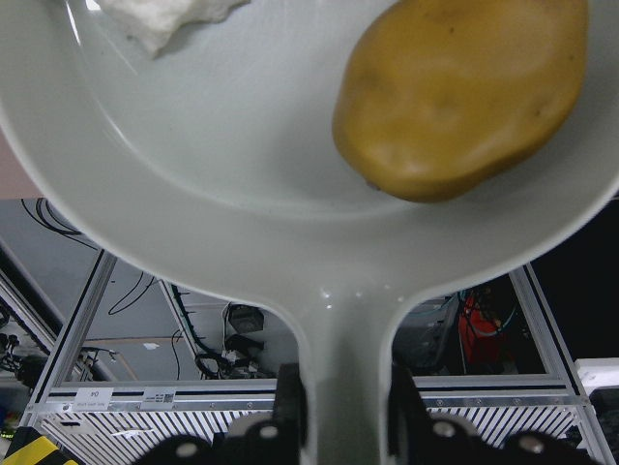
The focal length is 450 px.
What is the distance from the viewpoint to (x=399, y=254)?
159 millimetres

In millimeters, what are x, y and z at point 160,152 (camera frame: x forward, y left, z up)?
(179, 60, 32)

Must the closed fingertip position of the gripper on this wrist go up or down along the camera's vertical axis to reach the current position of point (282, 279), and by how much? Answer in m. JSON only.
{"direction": "up", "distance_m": 0.042}

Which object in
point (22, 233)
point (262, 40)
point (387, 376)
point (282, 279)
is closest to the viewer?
point (387, 376)

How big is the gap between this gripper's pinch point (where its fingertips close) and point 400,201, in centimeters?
7.7

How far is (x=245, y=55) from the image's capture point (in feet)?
0.57

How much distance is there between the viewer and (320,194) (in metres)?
0.19

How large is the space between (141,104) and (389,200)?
0.10 m

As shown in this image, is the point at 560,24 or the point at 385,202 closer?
the point at 560,24

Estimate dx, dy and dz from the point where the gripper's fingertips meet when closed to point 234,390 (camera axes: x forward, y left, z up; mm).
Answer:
(798, 176, -279)

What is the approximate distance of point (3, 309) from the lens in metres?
1.79

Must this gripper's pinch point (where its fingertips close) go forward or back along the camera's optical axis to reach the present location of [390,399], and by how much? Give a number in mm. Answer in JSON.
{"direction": "back", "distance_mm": 21}

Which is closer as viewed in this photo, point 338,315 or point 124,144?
point 338,315

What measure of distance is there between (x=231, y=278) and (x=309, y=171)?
0.201ft

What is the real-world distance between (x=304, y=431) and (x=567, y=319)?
3.652 feet

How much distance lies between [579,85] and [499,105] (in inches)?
1.05

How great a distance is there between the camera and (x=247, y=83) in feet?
0.59

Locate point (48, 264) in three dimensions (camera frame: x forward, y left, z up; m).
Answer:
(1.825, 1.068, -0.131)

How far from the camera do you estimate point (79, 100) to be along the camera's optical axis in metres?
0.16

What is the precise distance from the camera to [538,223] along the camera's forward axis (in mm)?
139

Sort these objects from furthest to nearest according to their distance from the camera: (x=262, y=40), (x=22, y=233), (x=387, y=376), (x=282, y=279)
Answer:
(x=22, y=233)
(x=262, y=40)
(x=282, y=279)
(x=387, y=376)

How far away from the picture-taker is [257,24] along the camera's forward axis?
0.17 m

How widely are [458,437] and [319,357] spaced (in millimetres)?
44

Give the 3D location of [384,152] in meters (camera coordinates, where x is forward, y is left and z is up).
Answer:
(0.147, -0.024, 0.026)

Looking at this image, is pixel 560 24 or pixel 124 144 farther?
pixel 124 144

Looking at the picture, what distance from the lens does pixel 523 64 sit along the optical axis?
135mm

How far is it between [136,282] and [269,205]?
1.73 m
